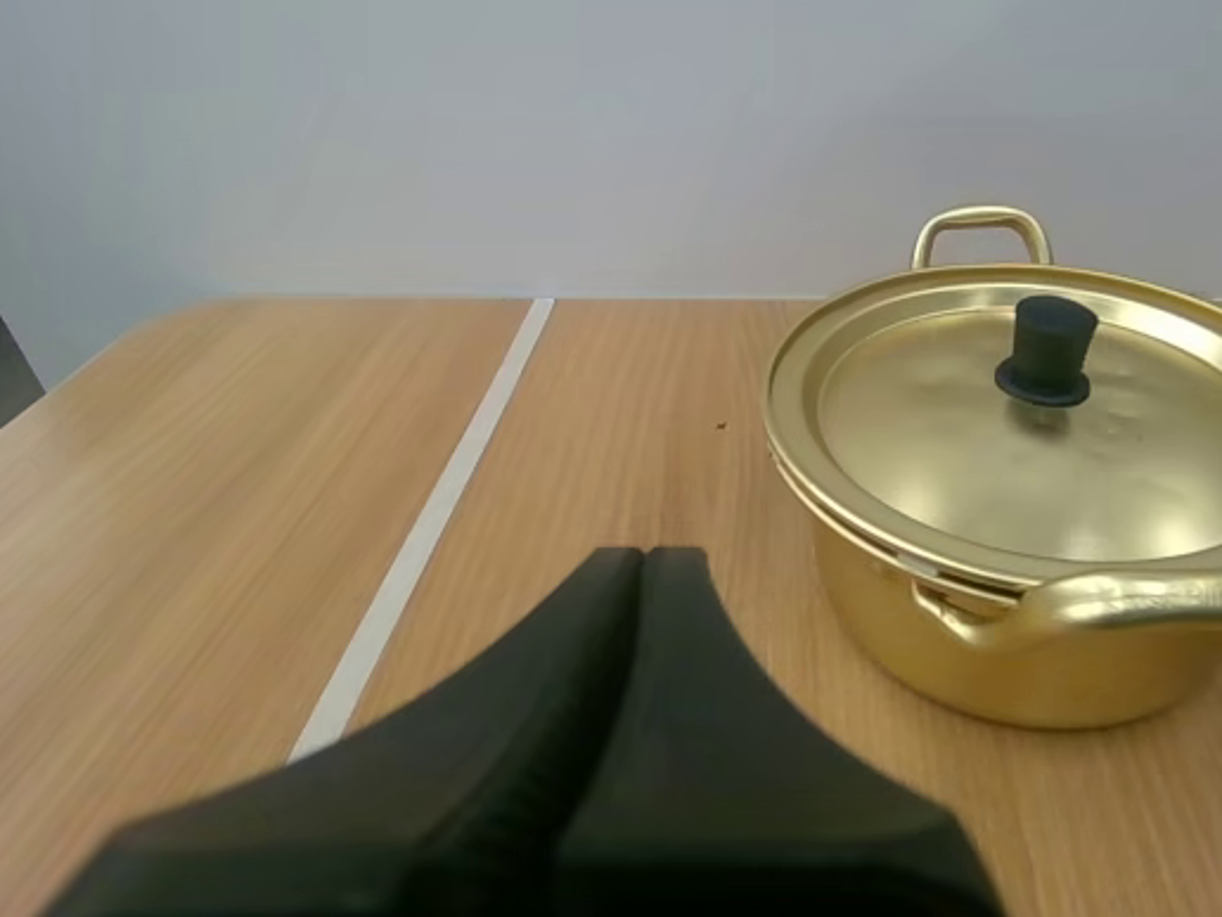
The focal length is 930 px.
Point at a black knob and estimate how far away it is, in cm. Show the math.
Location: (1052, 328)
Endpoints: (1039, 402), (1053, 297)
Apparent size = sqrt((1053 - 1039)^2 + (402 - 297)^2) = 106 px
Real size: about 3.1 cm
Distance = focal length * real size / apparent size = 930 * 3.1 / 106 = 27.2 cm
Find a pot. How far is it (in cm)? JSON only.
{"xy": [1069, 475], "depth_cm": 24.2}
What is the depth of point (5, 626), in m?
0.305
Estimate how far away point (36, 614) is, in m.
0.309
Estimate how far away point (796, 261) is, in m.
0.484
